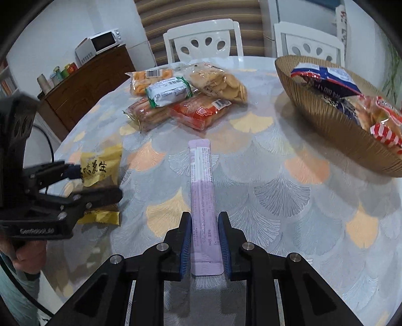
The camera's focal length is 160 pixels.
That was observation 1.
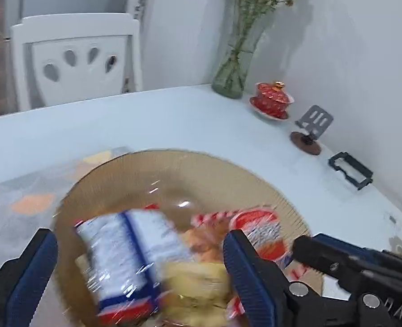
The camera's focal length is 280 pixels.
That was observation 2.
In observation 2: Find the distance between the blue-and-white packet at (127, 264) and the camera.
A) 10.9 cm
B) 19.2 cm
B)
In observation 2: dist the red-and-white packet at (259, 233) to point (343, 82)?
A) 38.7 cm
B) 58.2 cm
B)
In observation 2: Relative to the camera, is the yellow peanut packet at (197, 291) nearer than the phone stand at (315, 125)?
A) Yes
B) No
A)
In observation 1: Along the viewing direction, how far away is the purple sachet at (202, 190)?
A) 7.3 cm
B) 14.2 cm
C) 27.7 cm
B)
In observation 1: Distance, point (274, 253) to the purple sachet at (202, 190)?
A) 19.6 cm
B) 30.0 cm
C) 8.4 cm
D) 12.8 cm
C)
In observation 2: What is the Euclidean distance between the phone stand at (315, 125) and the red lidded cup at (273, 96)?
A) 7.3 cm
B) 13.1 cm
B)
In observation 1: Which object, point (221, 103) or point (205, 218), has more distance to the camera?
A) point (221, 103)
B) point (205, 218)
A)
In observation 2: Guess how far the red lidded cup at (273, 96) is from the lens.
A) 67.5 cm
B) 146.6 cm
A)
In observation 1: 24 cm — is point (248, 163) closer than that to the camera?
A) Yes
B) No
A)
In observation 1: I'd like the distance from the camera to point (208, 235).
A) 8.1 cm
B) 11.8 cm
B)
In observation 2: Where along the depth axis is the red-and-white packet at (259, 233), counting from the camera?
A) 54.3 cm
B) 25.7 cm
B)
